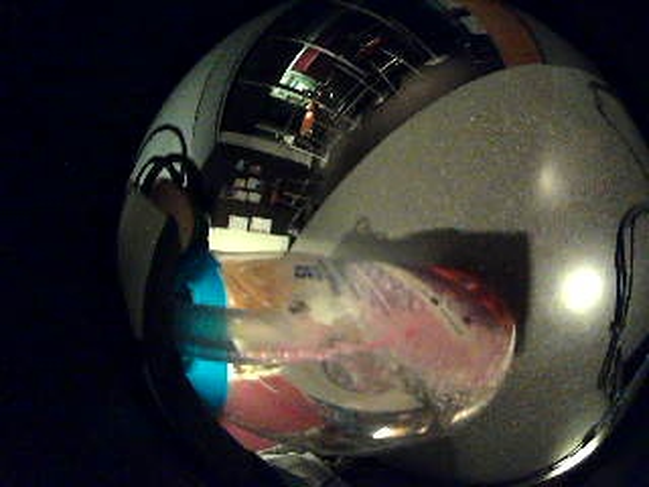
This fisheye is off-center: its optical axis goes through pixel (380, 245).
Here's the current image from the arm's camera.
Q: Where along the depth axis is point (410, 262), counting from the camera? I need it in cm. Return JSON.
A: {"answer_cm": 18.0}
